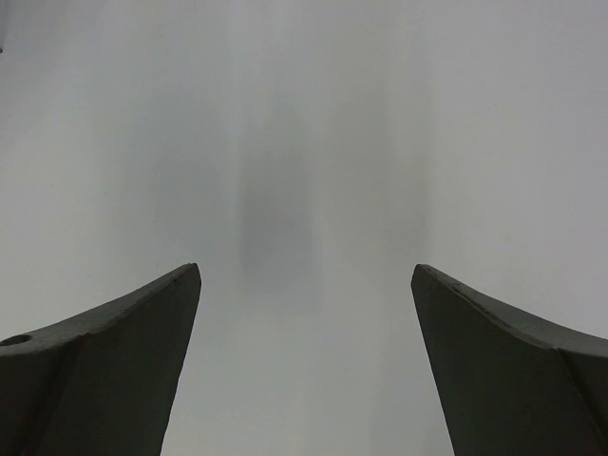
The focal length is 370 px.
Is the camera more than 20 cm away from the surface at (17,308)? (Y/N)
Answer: Y
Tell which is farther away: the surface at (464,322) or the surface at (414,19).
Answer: The surface at (414,19) is deeper.
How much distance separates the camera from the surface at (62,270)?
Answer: The surface at (62,270) sits about 30.5 cm away.
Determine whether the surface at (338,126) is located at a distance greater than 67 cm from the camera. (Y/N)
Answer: N
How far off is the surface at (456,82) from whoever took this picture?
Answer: Estimated at 31.3 cm.
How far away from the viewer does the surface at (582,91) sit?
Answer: Estimated at 31.5 cm.
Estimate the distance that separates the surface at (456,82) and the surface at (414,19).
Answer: My estimate is 6.4 cm.
